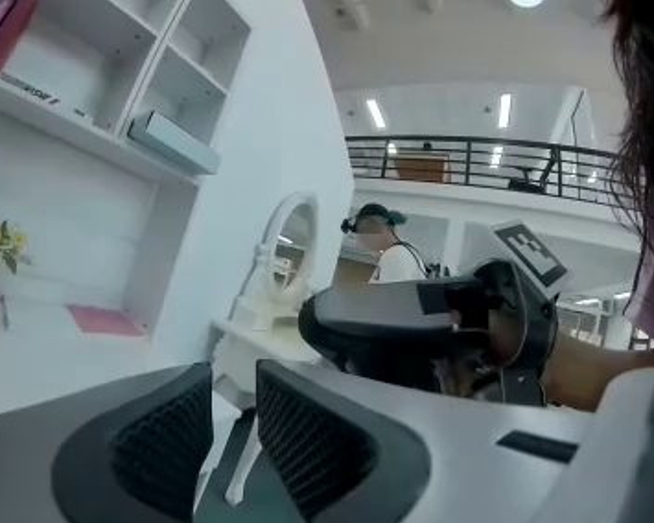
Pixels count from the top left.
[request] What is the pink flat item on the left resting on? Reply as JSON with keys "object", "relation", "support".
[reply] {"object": "pink flat item", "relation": "on", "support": "white desk surface"}
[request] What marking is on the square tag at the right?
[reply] It has a black-and-white blocky pattern, like a fiducial marker.
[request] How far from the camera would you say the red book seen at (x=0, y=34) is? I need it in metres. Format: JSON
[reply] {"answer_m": 0.20}
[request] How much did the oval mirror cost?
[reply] The photo can't show what the mirror cost, so I can't tell.
